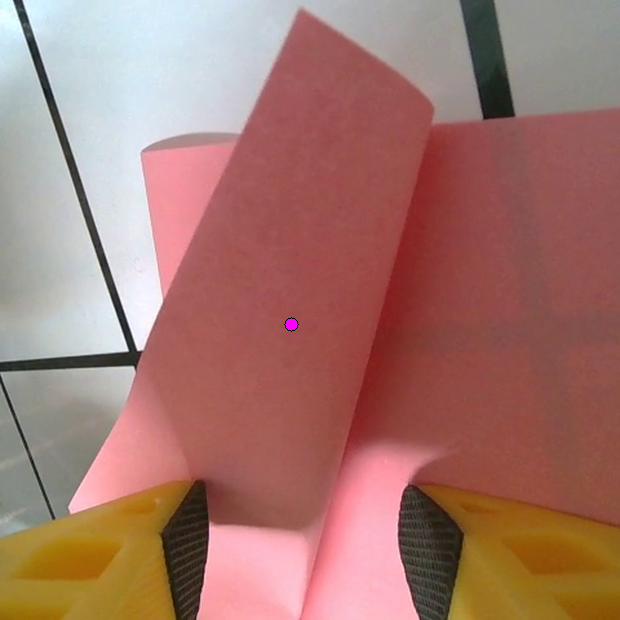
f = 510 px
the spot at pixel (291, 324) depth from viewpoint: 7.6 cm
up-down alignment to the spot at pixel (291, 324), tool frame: 3.7 cm up
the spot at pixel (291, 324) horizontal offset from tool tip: 0.4 cm to the left
